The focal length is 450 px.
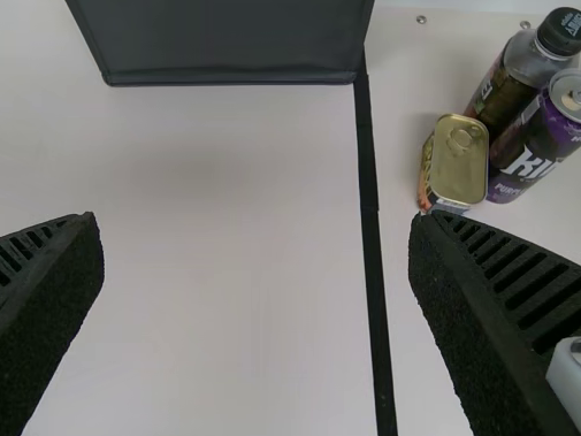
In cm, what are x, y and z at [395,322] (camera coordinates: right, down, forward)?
(9.8, 9.8, 43.0)

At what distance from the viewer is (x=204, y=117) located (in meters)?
0.503

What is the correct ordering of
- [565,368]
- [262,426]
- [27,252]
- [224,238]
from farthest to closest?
[224,238] → [262,426] → [27,252] → [565,368]

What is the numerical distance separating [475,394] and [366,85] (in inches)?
19.42

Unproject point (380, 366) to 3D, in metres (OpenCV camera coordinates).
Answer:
(0.081, 0.133, 0.414)

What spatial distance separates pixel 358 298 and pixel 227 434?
0.543 ft

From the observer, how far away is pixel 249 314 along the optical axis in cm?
42.5

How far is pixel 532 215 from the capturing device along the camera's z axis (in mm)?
480

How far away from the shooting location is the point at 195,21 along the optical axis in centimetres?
41.2

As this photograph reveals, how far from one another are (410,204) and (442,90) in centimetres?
16.1

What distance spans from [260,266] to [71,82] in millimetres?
311

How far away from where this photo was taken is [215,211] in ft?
1.515

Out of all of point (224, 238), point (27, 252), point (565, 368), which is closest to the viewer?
point (565, 368)

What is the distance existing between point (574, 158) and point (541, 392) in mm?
542

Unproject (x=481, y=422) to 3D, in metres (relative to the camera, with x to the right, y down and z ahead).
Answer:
(0.032, 0.034, 0.077)

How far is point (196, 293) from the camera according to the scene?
0.429 metres

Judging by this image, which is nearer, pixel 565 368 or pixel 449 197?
pixel 565 368

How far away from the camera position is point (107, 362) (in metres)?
0.402

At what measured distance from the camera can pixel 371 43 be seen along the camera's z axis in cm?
55.8

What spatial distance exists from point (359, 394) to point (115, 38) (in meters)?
0.409

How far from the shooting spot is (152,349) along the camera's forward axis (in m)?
0.409

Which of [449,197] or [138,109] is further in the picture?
[138,109]

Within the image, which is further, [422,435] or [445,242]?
[422,435]
